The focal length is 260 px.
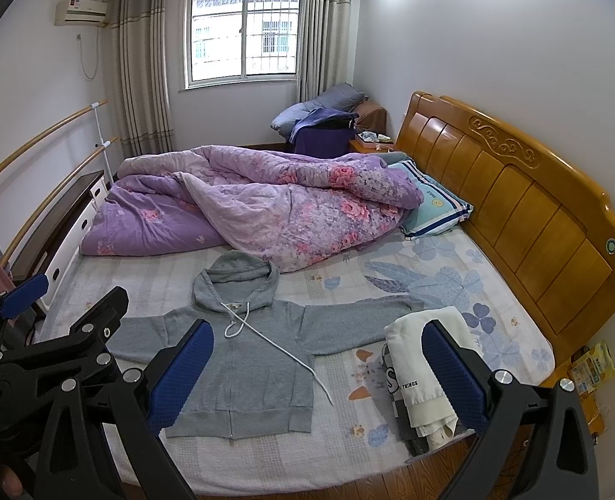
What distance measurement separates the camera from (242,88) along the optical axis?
2599mm

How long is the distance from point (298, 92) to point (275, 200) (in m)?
2.322

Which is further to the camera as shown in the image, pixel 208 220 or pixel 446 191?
pixel 446 191

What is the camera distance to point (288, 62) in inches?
102.96

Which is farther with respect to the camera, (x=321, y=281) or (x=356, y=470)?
(x=321, y=281)

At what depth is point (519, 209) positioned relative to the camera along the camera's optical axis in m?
0.828

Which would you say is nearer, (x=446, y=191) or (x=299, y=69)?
(x=446, y=191)

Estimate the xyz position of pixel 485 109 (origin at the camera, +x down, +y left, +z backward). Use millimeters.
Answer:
(-756, -946, -1005)

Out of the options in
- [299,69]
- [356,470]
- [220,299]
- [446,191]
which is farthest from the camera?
[299,69]

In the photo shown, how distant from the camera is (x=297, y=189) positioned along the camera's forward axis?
1124mm

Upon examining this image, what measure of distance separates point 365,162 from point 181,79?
2.743 metres

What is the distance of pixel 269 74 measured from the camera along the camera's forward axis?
265.7 centimetres

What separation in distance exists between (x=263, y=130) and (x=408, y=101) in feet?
6.101

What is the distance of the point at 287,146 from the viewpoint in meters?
2.550

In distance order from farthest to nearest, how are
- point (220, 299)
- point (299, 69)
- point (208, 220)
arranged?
point (299, 69)
point (208, 220)
point (220, 299)

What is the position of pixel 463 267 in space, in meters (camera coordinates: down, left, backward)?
(0.076, -0.679, -0.994)

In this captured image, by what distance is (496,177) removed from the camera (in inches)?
37.19

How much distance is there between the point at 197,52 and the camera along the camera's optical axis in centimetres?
228.9

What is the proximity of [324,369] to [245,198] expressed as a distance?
746 millimetres

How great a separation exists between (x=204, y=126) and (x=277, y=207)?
2.487 meters

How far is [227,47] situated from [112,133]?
1.804m

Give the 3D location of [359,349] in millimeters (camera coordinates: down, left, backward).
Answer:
(300, -155, -733)

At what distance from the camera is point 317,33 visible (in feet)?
7.203
